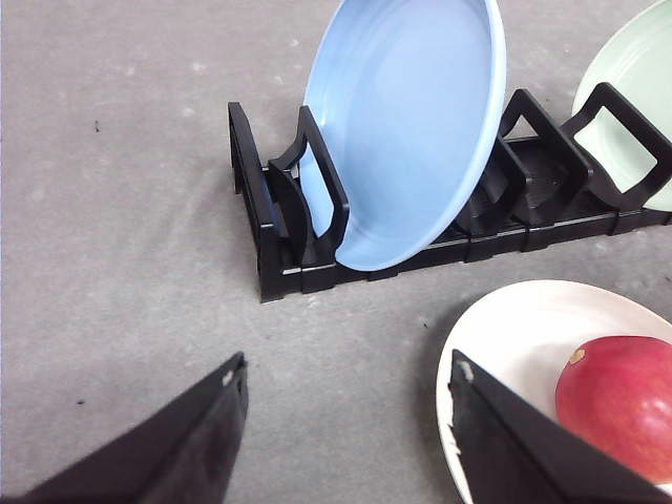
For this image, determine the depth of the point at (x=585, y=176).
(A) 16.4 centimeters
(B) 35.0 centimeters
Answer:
(B) 35.0 centimeters
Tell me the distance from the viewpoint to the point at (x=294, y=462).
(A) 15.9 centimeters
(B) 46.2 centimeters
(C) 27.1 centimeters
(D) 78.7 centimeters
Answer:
(C) 27.1 centimeters
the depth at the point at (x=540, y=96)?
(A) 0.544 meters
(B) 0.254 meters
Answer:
(A) 0.544 meters
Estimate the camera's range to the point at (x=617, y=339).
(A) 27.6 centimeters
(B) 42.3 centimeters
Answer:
(A) 27.6 centimeters
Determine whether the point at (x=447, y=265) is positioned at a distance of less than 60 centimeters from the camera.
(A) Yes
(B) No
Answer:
(A) Yes
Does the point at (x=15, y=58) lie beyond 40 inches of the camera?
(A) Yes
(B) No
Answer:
(B) No
